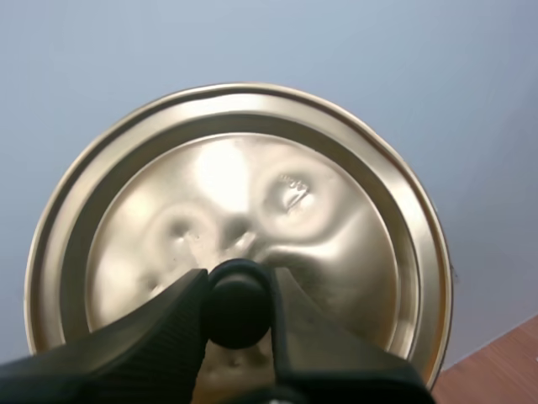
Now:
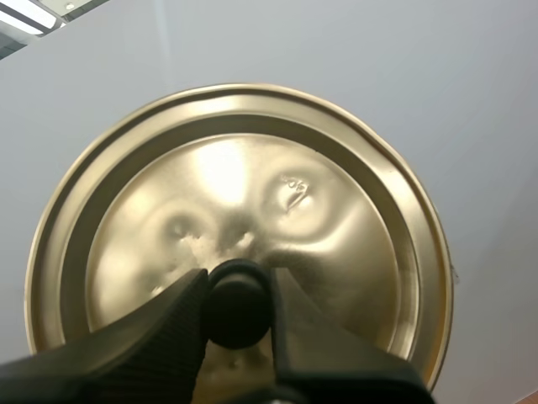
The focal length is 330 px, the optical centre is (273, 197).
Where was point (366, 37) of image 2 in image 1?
out of view
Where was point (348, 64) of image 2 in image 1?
out of view
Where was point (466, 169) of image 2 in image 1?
[438, 104]
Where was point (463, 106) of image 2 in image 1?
[439, 33]
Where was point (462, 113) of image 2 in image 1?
[437, 41]
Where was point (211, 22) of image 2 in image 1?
out of view
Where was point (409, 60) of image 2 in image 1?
out of view
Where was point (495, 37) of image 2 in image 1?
out of view
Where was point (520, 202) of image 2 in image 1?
[489, 140]
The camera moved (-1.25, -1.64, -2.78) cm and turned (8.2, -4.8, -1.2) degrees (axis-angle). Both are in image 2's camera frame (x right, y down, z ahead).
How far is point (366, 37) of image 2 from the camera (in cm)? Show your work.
In image 1: out of view, so can't triangulate
Depth ~ 39.4 cm
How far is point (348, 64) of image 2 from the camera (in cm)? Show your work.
In image 1: out of view, so can't triangulate
Depth ~ 39.8 cm
